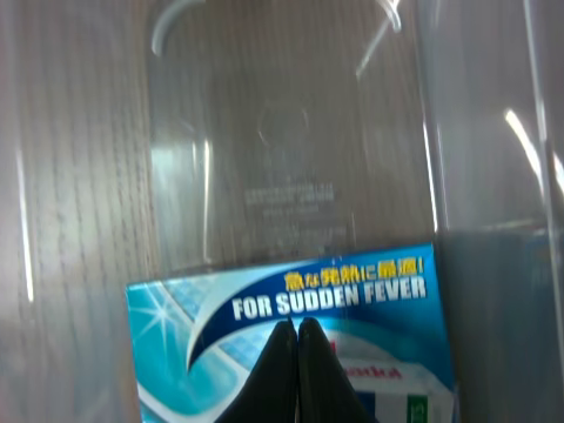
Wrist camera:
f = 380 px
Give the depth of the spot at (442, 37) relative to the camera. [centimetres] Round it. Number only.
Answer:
15
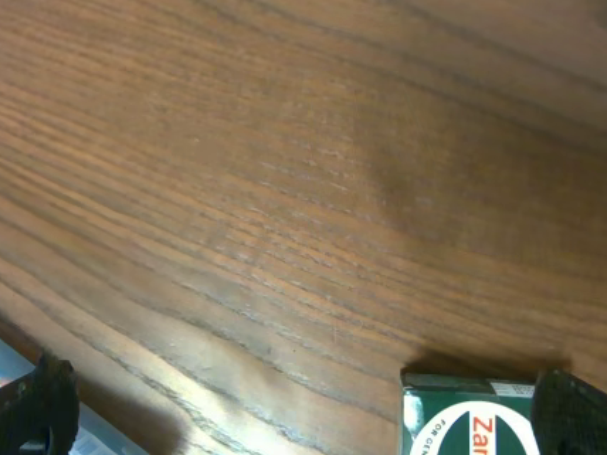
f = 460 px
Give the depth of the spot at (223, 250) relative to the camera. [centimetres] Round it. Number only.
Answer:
23
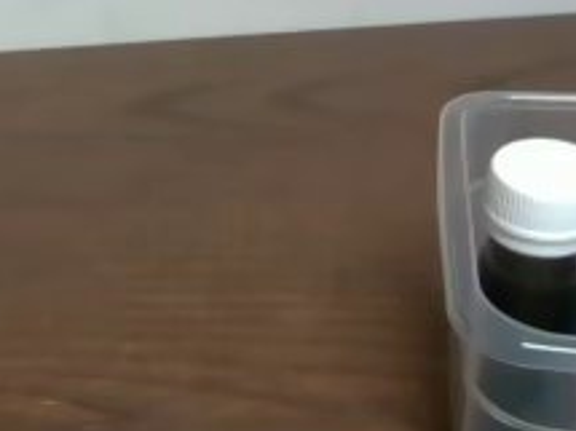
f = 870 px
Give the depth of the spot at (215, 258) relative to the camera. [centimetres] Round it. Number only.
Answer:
40
